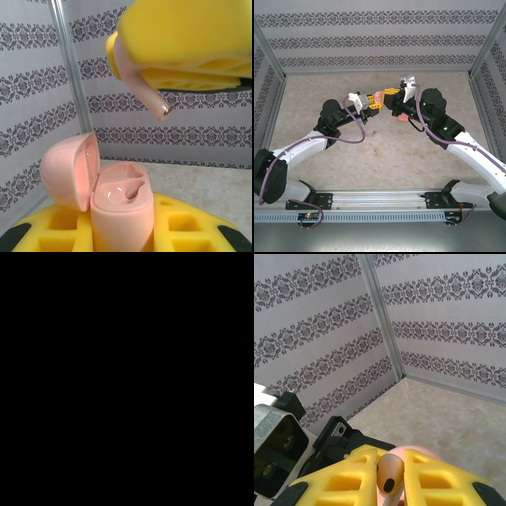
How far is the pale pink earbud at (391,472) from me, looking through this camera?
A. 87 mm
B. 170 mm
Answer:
A
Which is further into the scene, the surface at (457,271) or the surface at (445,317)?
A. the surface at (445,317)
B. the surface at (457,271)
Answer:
A
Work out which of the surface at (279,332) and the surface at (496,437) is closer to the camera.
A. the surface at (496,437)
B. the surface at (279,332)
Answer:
A
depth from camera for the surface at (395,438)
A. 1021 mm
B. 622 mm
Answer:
B
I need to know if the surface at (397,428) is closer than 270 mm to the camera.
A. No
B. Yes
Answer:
A
